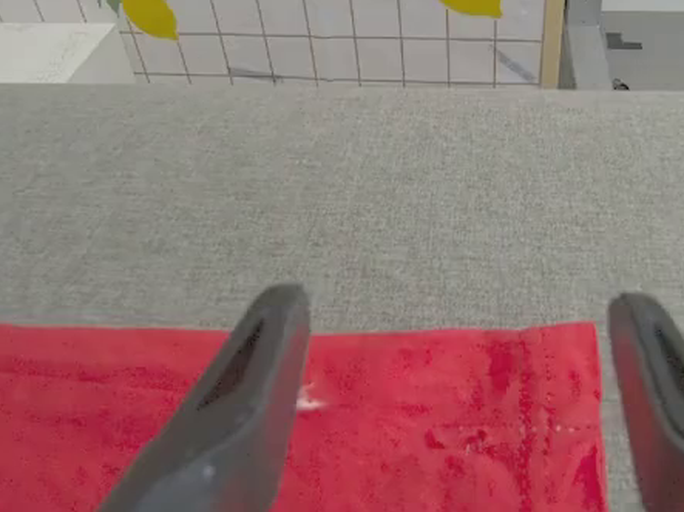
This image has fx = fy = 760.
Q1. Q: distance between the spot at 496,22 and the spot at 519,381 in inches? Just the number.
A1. 25.7

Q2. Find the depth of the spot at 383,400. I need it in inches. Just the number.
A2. 7.0

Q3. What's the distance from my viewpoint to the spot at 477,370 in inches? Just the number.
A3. 7.1

